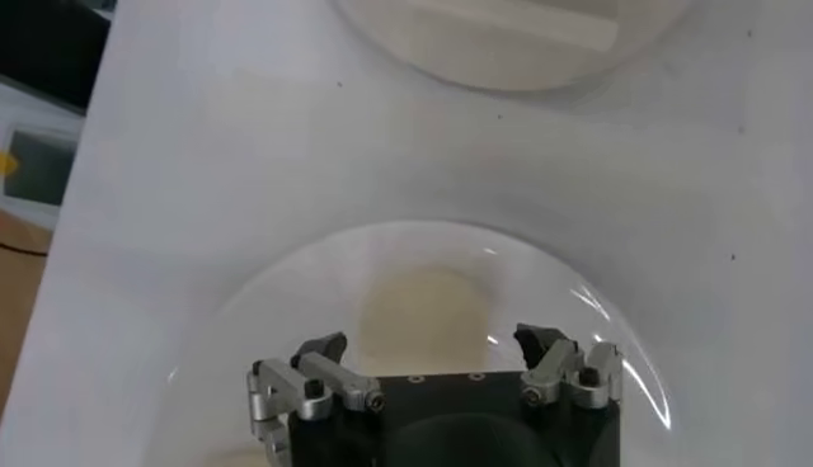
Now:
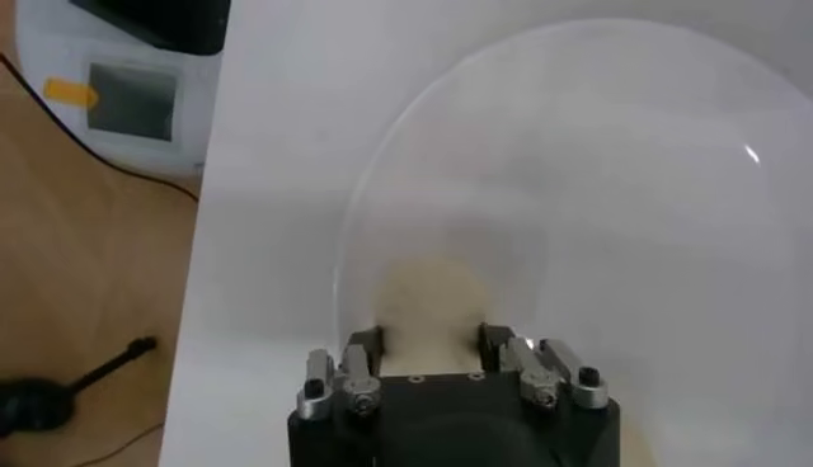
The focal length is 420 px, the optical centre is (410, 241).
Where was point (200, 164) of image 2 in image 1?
hidden
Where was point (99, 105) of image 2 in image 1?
[19, 173]
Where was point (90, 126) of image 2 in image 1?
[6, 193]
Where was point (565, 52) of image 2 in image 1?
[389, 243]
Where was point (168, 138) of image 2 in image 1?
hidden
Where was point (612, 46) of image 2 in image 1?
[435, 238]
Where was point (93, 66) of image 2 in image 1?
[16, 133]
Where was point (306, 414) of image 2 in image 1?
on the gripper
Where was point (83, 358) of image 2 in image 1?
out of view
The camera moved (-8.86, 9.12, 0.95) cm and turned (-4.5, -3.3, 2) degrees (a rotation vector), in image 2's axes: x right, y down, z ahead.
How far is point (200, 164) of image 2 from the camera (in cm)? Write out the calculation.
In image 1: hidden, so can't triangulate
Depth ~ 78.3 cm
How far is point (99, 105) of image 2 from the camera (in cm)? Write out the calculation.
In image 1: (19, 173)
Lens distortion: small
Without the rotation = (19, 173) rotated by (4.5, 3.3, -2) degrees = (54, 156)
Shift in y = 156 - 105 = 51 px
Pixels from centre = 156 - 241 = -85 px
Depth = (focal length * move down - pixels from centre * move ahead) / shift = (420 * 9.12 - (-85) * 0.95) / 51 = (3830.4 - (-80.75)) / 51 = 3911.15 / 51 = 76.7 cm
